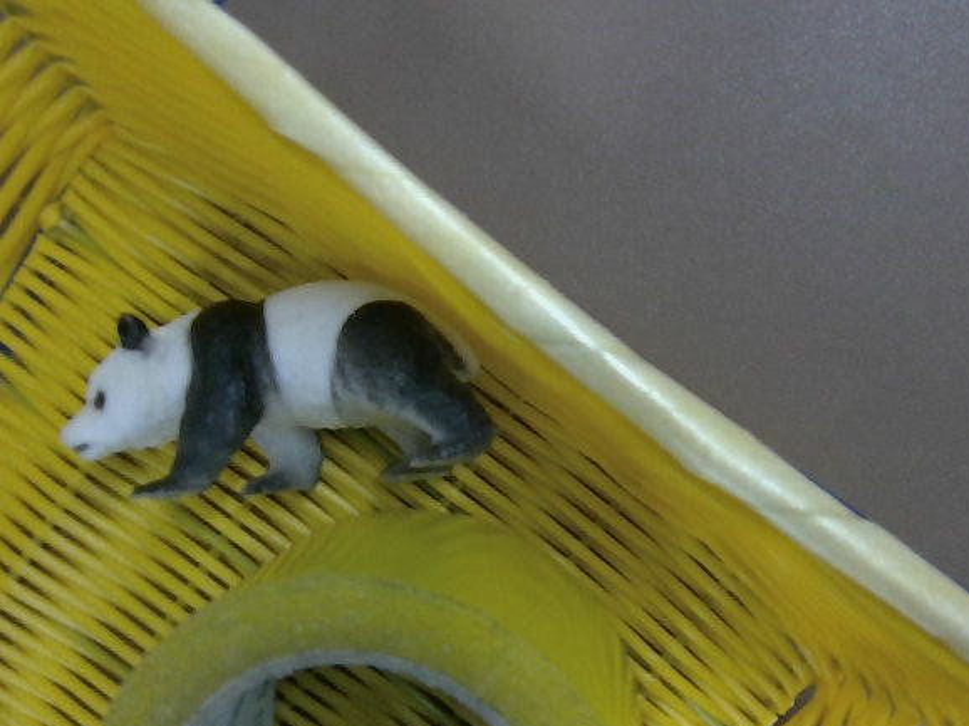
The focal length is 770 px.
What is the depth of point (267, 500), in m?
0.190
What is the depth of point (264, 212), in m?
0.180
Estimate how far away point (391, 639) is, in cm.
14.1
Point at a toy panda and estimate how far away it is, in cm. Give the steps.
Position in the image: (292, 364)
Opposite edges: (86, 406), (475, 370)
Size in the image = √((475 − 86)² + (406 − 370)²) = 391 px
True size ≈ 8.1 cm
Depth = focal length × true size / size in the image = 770 × 8.1 / 391 = 16.0 cm
